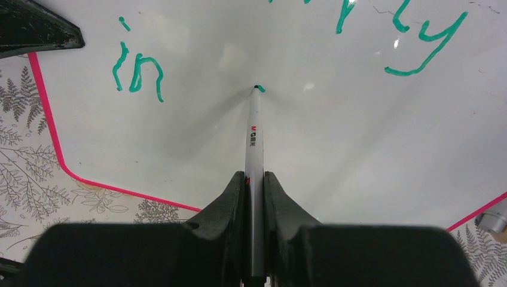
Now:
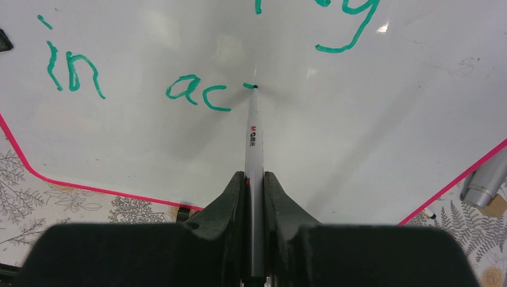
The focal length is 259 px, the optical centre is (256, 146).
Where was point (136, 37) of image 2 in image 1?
[212, 45]
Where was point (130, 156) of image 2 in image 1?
[172, 160]
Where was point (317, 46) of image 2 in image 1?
[386, 68]
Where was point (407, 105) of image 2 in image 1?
[458, 130]
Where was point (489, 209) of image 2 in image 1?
[503, 235]
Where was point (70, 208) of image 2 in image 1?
[96, 209]
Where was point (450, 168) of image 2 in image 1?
[485, 193]
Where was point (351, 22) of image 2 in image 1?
[424, 48]
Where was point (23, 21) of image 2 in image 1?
[103, 21]
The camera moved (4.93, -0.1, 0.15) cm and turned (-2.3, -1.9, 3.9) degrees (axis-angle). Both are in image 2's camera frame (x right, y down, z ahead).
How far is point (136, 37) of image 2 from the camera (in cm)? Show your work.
In image 1: (212, 45)
Lens distortion: small
Without the rotation = (212, 45) rotated by (2.3, 1.9, -3.9) degrees = (213, 36)
Shift in x = 213 − 136 = 77 px
Pixels from centre = 213 − 256 = -43 px
Depth = (focal length × move right − pixels from centre × move ahead) ÷ shift = (259 × 4.93 − (-43) × 0.15) ÷ 77 = (1276.87 − (-6.45)) ÷ 77 = 1283.32 ÷ 77 = 16.7 cm
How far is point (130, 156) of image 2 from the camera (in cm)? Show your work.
In image 1: (172, 160)
Lens distortion: small
Without the rotation = (172, 160) rotated by (2.3, 1.9, -3.9) degrees = (182, 155)
Shift in x = 182 − 130 = 52 px
Pixels from centre = 182 − 256 = -74 px
Depth = (focal length × move right − pixels from centre × move ahead) ÷ shift = (259 × 4.93 − (-74) × 0.15) ÷ 52 = (1276.87 − (-11.1)) ÷ 52 = 1287.97 ÷ 52 = 24.8 cm
